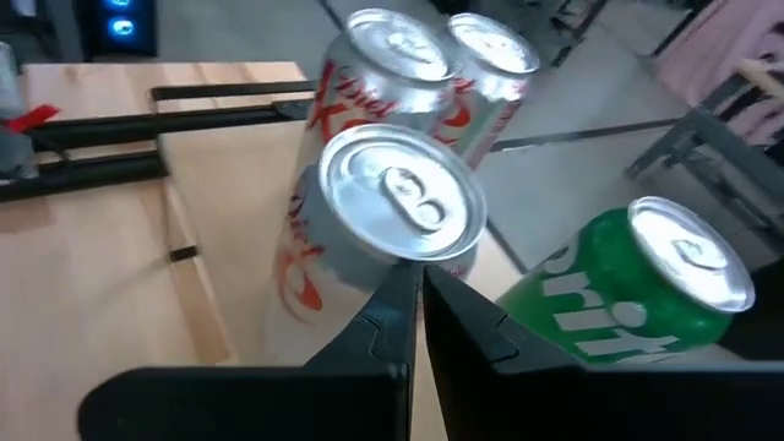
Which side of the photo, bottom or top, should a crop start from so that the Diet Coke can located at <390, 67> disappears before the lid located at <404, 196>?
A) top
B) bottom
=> A
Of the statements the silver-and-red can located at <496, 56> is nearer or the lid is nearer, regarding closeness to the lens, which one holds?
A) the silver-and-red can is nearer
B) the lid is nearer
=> B
